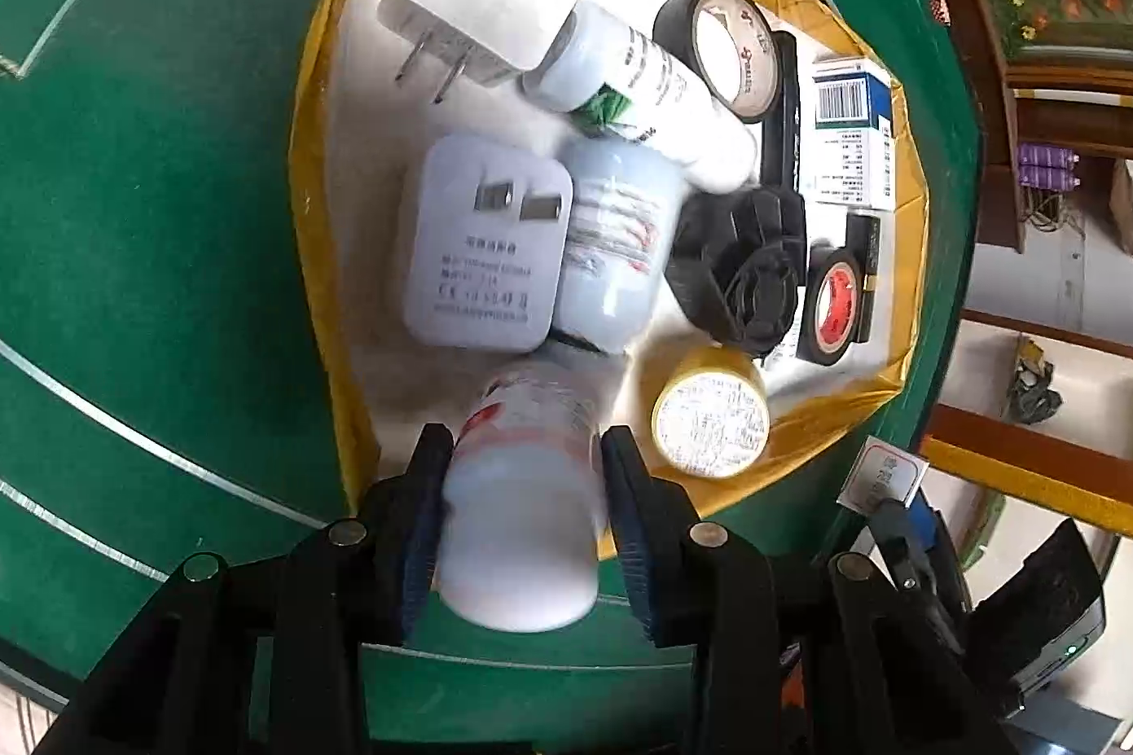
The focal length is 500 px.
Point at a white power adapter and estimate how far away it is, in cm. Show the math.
Pixel: (493, 203)
Opposite edges: (470, 347), (503, 145)
Apparent span = sqrt((503 - 470)^2 + (347 - 145)^2) = 205 px
Real span ≈ 4.9 cm
Distance = focal length * real span / apparent span = 500 * 4.9 / 205 = 12.0 cm
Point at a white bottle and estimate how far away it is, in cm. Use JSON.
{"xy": [597, 56], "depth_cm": 11.9}
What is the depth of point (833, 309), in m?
0.230
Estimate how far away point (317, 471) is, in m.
0.131
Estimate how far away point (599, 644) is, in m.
0.204
